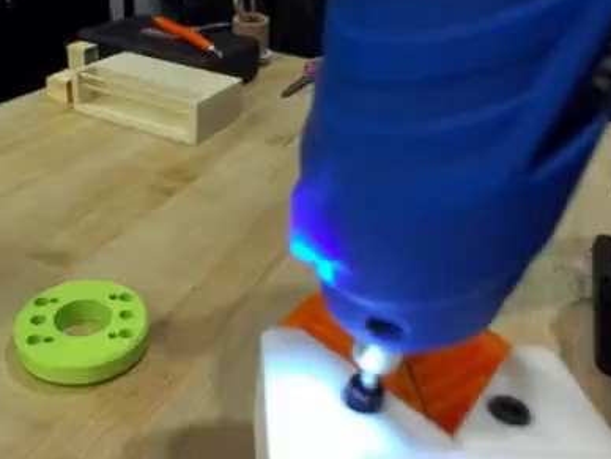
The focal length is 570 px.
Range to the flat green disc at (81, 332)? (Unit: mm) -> 379
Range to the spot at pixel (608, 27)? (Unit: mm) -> 97
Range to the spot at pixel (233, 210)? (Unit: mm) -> 553
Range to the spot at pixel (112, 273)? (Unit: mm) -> 443
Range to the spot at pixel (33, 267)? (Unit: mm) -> 435
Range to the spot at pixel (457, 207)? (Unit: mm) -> 107
